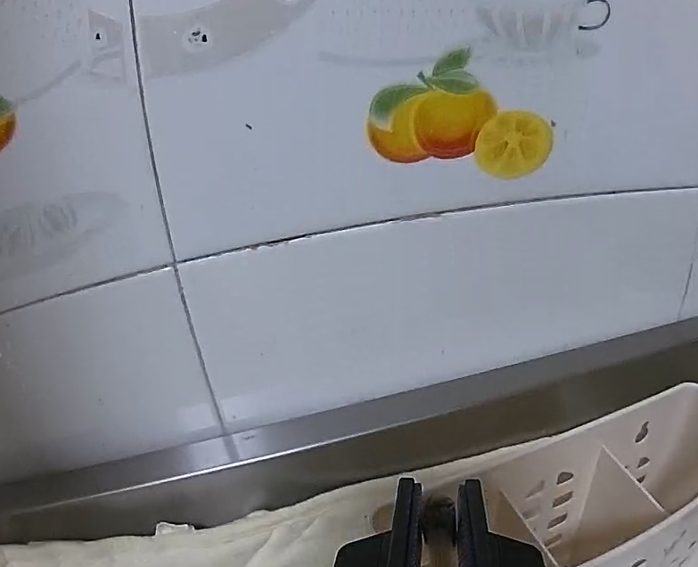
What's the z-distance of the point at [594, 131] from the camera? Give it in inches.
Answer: approx. 10.8 inches
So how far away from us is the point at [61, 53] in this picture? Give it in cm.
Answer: approx. 20.0 centimetres
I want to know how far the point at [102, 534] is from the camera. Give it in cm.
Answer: approx. 27.8 centimetres
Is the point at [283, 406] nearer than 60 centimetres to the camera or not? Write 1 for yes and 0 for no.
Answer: 1
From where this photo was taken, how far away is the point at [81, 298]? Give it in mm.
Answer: approx. 252 millimetres
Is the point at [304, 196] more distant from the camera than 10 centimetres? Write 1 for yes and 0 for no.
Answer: 1
